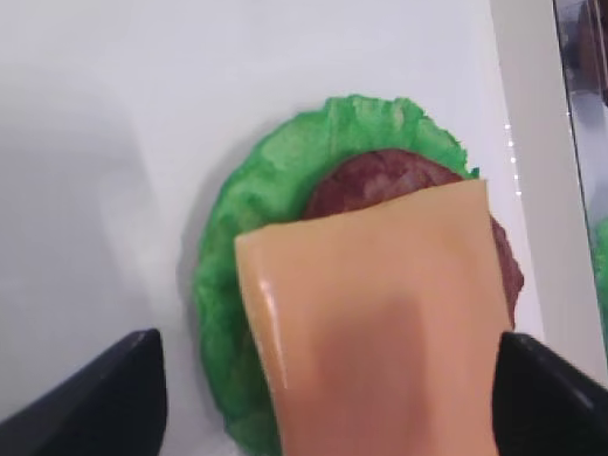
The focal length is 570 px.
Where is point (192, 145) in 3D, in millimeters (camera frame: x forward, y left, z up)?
(171, 33, 24)

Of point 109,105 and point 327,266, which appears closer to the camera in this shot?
point 327,266

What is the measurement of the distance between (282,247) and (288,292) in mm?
10

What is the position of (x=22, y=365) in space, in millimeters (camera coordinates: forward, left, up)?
(147, 70, -34)

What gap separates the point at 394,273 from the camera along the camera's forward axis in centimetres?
14.5

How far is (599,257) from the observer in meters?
0.272

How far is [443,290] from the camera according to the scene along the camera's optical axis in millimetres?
153

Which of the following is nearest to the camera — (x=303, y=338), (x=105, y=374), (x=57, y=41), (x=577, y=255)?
(x=105, y=374)

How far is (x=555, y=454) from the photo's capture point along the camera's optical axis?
0.093 meters

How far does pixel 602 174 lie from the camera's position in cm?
29.5

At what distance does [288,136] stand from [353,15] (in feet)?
0.232

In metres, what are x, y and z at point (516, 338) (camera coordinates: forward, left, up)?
(0.113, -0.042, -0.022)

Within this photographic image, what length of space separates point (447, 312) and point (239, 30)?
106 mm

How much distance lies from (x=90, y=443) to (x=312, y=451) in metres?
0.060

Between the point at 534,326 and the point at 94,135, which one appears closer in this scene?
the point at 94,135

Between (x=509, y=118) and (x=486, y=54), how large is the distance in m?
0.029

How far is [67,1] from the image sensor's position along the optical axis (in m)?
0.152

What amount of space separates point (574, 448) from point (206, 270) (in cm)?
9.4

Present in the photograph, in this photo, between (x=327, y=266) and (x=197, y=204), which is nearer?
(x=327, y=266)

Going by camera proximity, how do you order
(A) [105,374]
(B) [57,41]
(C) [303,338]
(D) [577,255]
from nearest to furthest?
1. (A) [105,374]
2. (C) [303,338]
3. (B) [57,41]
4. (D) [577,255]

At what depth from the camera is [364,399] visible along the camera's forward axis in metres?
0.138

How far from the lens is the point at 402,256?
0.481 ft

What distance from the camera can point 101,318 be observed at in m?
0.157
